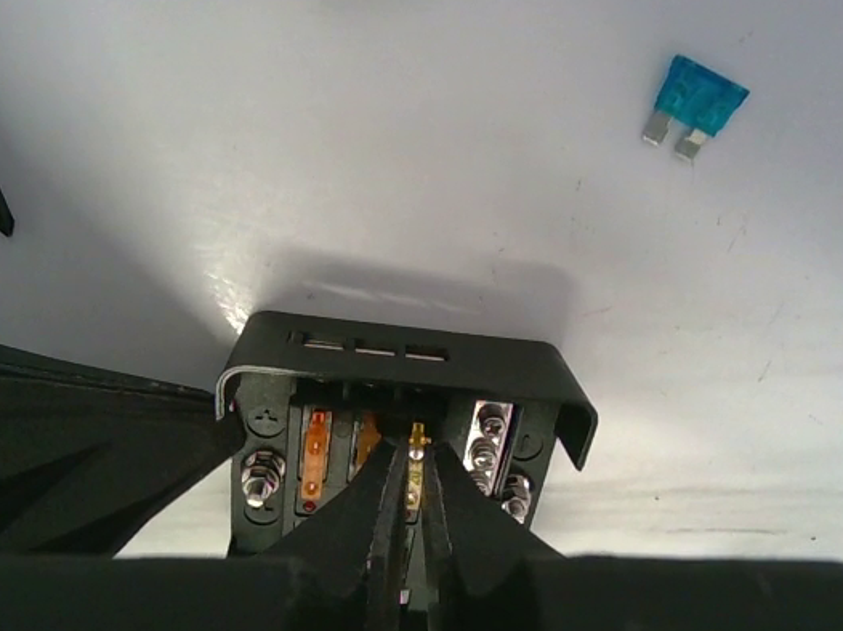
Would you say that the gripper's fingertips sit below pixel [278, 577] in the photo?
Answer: No.
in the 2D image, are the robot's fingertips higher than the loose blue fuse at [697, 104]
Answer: No.
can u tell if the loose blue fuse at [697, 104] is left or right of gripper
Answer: Right for the loose blue fuse at [697, 104].
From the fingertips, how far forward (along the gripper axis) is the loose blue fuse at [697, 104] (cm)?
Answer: 5.8 cm forward.
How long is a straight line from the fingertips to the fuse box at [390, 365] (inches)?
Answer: Distance is 0.8 in.
